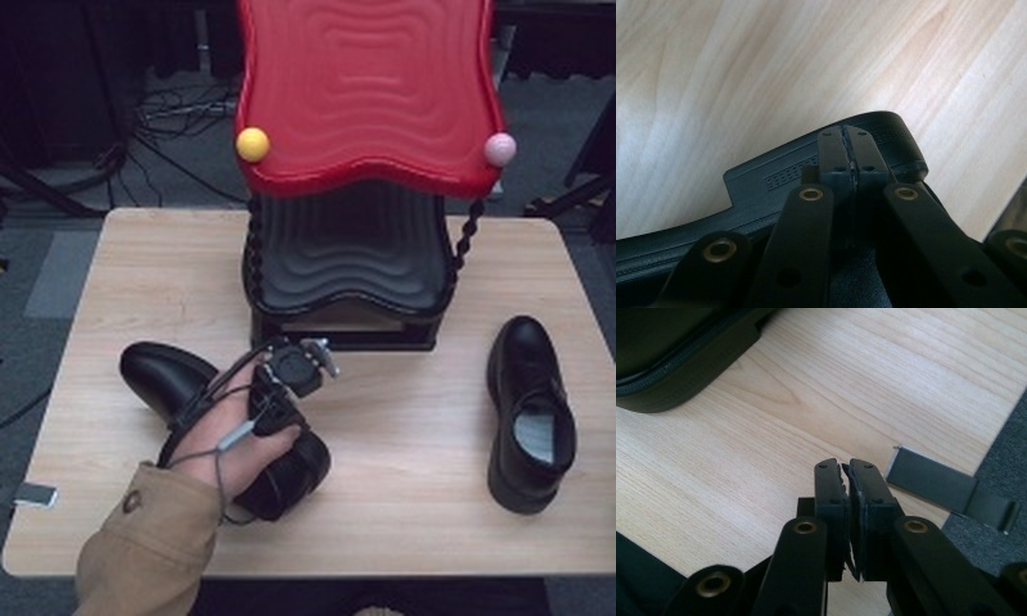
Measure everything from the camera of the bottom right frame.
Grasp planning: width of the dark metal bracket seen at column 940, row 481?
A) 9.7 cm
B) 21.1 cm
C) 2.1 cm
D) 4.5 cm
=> C) 2.1 cm
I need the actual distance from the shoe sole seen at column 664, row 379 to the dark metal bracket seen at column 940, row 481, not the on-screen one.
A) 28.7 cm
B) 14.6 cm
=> B) 14.6 cm
